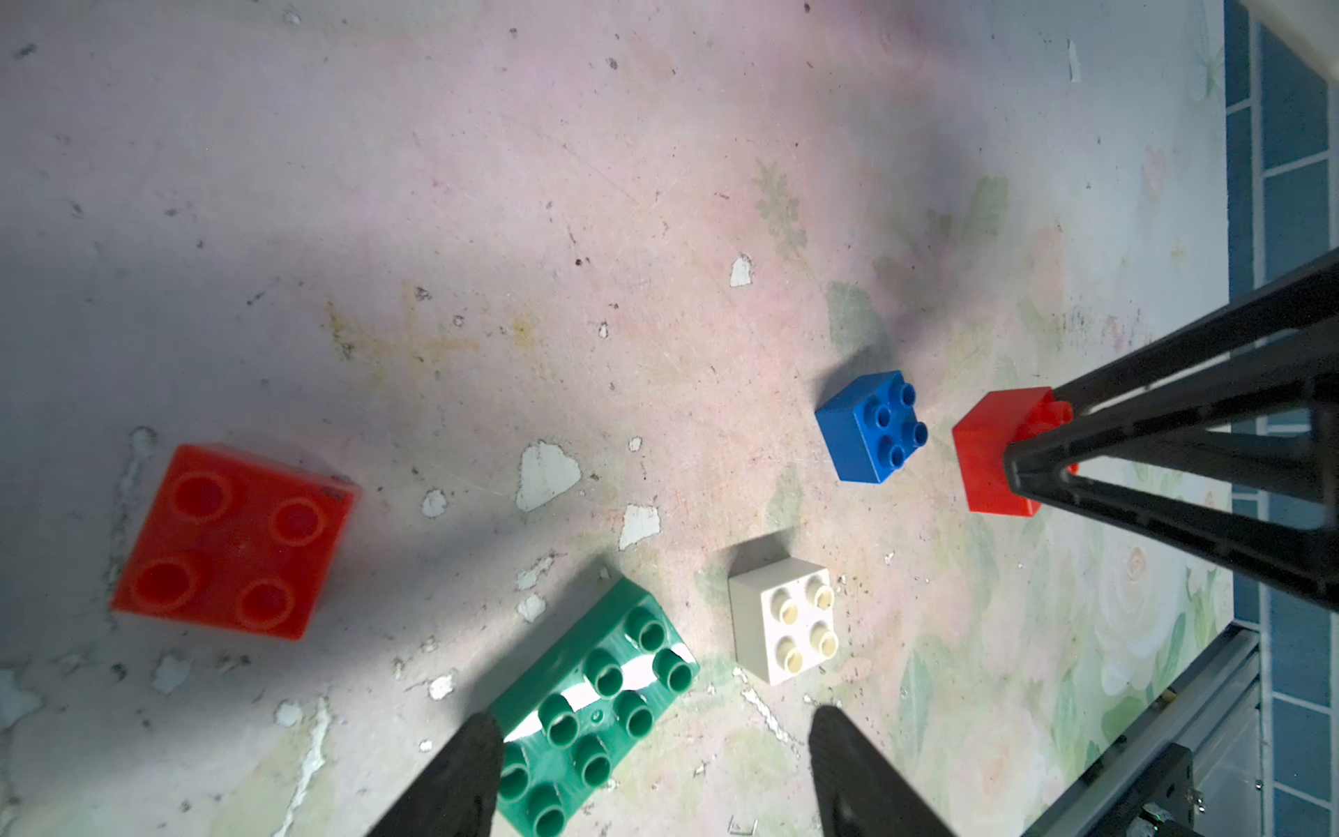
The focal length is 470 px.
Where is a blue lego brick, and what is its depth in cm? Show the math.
Pixel: (872, 428)
Opposite edges: (827, 446), (914, 413)
Size in the image = sqrt((914 - 827)^2 + (446 - 413)^2) = 93 px
Real size ≈ 3.5 cm
Distance = focal length * real size / size in the image = 470 * 3.5 / 93 = 17.7 cm
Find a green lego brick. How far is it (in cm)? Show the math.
Pixel: (588, 702)
Opposite edges: (533, 666), (627, 752)
Size in the image = sqrt((627 - 533)^2 + (752 - 666)^2) = 127 px
Real size ≈ 3.5 cm
Distance = focal length * real size / size in the image = 470 * 3.5 / 127 = 13.0 cm
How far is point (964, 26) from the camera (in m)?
0.23
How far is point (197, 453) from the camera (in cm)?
9.0
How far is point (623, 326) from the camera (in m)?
0.15
